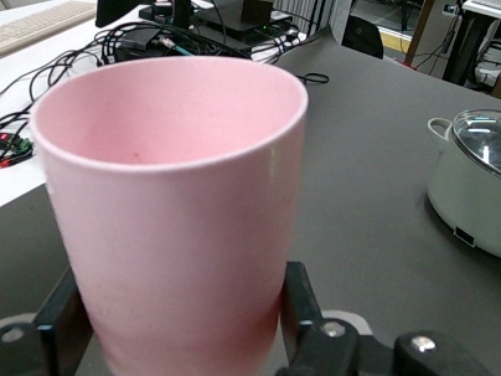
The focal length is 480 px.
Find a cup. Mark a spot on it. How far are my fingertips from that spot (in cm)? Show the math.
Where the fingertips would meet: pixel (188, 306), depth ≈ 16.4 cm
Cup: pixel (160, 230), depth ≈ 9.6 cm
Forward = object depth − fingertip depth = 9.6 − 16.4 = -6.8 cm
Right of the fingertips ≈ -0.1 cm
Down from the fingertips ≈ -4.1 cm
Total distance = √(forward² + right² + down²) = √((-6.8)² + (-0.1)² + (-4.1)²) = 7.9 cm
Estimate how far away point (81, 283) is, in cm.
12.0
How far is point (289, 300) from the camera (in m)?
0.132
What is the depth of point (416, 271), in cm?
65.4
